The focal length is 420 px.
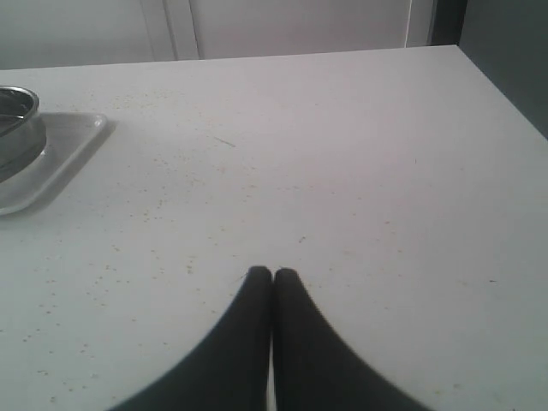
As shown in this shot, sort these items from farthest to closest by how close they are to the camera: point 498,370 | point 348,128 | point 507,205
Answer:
point 348,128 > point 507,205 > point 498,370

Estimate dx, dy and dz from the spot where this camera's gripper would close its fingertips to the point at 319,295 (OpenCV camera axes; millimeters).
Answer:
(34, 46, 179)

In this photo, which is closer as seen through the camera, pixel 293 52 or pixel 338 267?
pixel 338 267

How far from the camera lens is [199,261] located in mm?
335

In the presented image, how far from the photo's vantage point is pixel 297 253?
0.333 meters

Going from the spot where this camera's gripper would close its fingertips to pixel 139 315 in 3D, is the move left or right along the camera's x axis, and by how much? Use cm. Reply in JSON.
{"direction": "left", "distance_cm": 9.3}

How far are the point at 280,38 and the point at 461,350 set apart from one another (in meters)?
0.624

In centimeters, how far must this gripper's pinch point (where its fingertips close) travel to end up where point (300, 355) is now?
4.7

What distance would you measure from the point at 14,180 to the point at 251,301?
1.429 ft

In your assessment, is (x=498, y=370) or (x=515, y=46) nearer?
(x=498, y=370)

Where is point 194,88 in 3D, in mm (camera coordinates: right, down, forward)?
(-112, -141, 609)

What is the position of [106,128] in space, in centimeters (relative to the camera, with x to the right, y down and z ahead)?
(-20.7, -7.3, 53.0)

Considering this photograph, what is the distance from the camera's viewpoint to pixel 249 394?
62 millimetres

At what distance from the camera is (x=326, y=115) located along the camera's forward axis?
514 mm

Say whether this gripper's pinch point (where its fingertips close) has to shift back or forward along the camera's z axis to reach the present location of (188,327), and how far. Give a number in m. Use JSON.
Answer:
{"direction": "forward", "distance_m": 0.167}

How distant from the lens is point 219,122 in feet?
1.709

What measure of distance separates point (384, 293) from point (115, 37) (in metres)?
0.680

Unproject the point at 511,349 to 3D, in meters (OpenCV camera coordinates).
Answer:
(0.144, 0.099, 0.257)

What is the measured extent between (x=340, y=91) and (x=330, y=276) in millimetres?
321

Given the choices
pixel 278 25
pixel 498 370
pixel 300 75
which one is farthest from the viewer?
pixel 278 25

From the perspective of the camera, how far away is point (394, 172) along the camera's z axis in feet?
1.345

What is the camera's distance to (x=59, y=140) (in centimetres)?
50.7

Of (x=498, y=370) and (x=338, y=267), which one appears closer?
(x=498, y=370)

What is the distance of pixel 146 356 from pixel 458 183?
0.976 ft

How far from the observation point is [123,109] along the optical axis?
572 mm

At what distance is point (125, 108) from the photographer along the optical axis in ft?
1.876

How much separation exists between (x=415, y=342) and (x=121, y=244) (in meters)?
0.241
